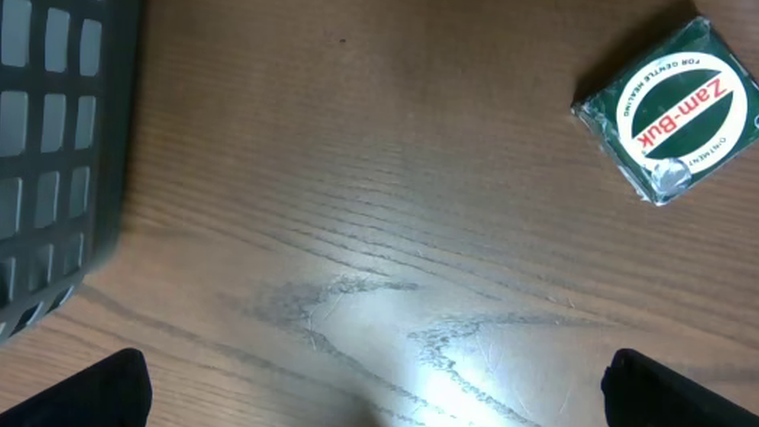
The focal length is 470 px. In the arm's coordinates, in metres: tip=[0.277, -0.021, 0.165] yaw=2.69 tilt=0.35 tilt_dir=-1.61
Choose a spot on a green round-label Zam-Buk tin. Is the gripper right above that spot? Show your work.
Green round-label Zam-Buk tin: at (682, 111)
Going straight down, the gripper lands at: (416, 228)
Gap right in the picture ~ 0.123 m
Gap up in the picture ~ 0.064 m
Picture right, in the arm's axes = (cos(yaw), sin(yaw)) = (cos(2.69), sin(2.69)) = (-0.900, 0.436)
Picture up, in the arm's axes = (-sin(yaw), cos(yaw)) = (-0.436, -0.900)
Move = gap right * picture right + gap up * picture up = 0.123 * (-0.900, 0.436) + 0.064 * (-0.436, -0.900) = (-0.139, -0.004) m
New position = tip + move = (0.277, -0.021) + (-0.139, -0.004) = (0.138, -0.025) m
Distance to move = sqrt((-0.139)**2 + (-0.004)**2) = 0.139 m
Lined up (within 0.02 m)? 0.139 >= 0.02, so no
